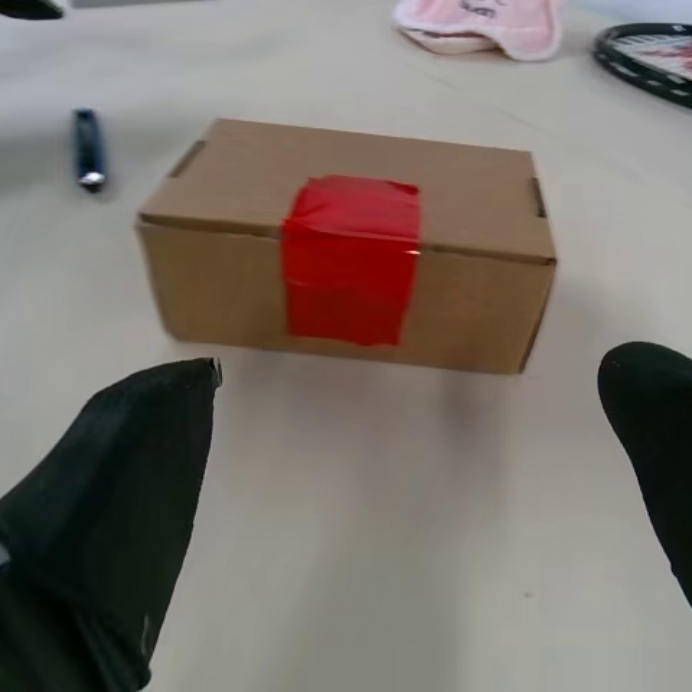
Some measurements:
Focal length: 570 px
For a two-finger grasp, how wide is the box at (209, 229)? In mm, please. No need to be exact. 139
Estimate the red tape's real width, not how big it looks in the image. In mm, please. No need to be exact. 44
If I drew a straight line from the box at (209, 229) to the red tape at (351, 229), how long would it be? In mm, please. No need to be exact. 48
